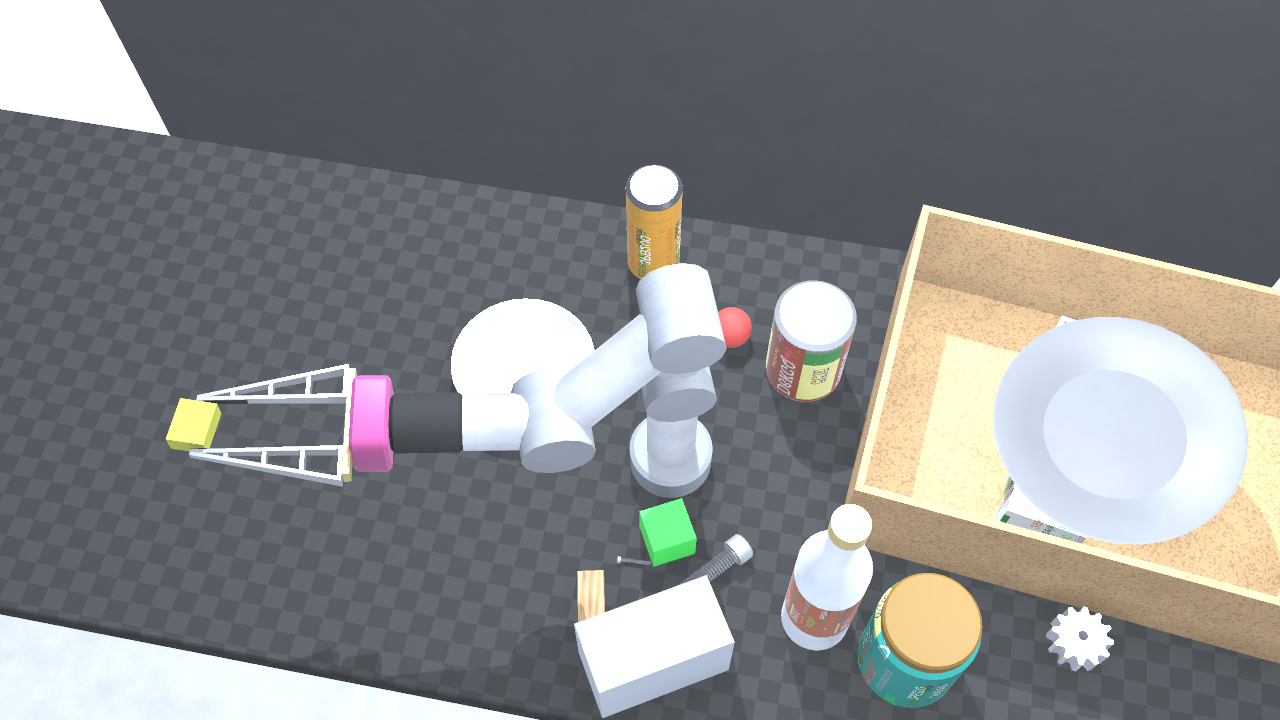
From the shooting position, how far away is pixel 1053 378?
116.2 cm

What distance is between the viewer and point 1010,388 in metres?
1.15

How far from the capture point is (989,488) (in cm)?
119.9

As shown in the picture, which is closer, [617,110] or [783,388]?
[783,388]

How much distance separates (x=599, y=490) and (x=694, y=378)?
0.23m

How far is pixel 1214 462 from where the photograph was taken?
1.11m

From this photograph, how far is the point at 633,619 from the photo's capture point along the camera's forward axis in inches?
41.46

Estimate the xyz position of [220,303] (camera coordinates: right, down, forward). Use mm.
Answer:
(-423, -57, 1300)

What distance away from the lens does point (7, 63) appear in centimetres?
249.6

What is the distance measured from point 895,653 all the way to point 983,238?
417 mm

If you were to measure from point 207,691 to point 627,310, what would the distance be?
3.423ft

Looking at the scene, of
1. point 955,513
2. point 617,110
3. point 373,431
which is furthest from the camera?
point 617,110

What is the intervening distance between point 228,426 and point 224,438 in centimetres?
1.3

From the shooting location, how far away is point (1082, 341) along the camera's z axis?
1.17 m

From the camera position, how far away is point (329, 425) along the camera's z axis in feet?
4.05

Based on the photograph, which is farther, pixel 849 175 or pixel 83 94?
pixel 83 94

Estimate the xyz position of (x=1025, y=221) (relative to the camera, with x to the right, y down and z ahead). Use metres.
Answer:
(0.525, -0.189, 1.758)
